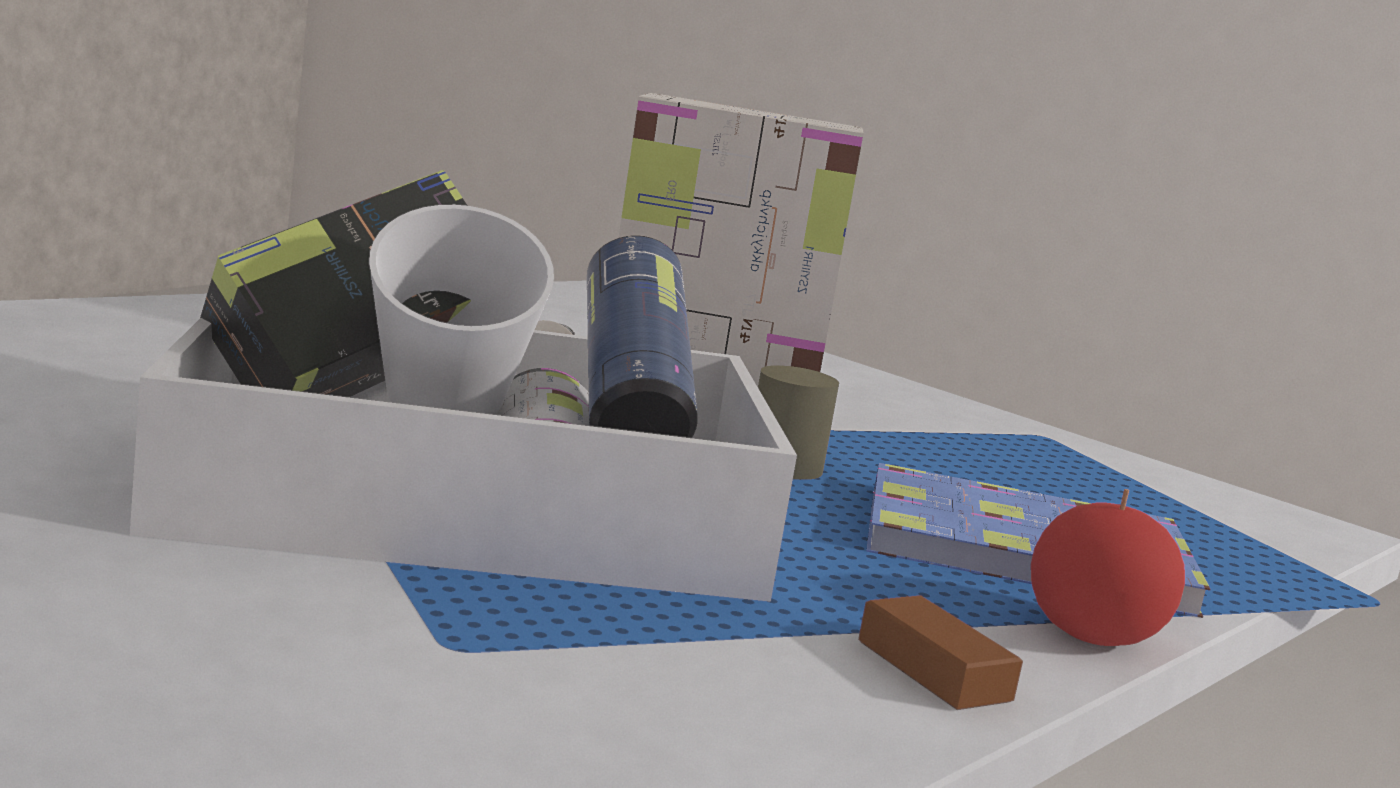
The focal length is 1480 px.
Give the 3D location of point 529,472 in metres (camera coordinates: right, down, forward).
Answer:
(-0.079, 0.037, 0.688)

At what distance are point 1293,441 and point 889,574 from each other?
3287mm

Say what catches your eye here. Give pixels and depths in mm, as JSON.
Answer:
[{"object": "can", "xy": [639, 340], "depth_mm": 730}, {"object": "cylinder", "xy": [802, 412], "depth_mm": 913}]

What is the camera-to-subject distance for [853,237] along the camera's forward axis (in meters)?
4.200

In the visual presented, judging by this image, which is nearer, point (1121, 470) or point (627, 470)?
point (627, 470)

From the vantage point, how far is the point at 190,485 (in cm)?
67.2

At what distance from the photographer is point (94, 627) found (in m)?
0.582

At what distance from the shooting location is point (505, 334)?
2.293 feet

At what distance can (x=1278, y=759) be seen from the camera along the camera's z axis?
101.19 inches

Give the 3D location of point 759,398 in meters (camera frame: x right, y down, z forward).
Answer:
(0.032, 0.002, 0.798)

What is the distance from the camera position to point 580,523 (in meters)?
0.698

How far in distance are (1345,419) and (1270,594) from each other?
10.230ft

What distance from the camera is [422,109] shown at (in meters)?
4.795

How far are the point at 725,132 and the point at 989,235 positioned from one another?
318.2cm

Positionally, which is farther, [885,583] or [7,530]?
[885,583]

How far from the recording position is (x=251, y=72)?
478.7 cm

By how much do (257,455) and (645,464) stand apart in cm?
17.7

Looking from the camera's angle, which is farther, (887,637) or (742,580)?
(742,580)
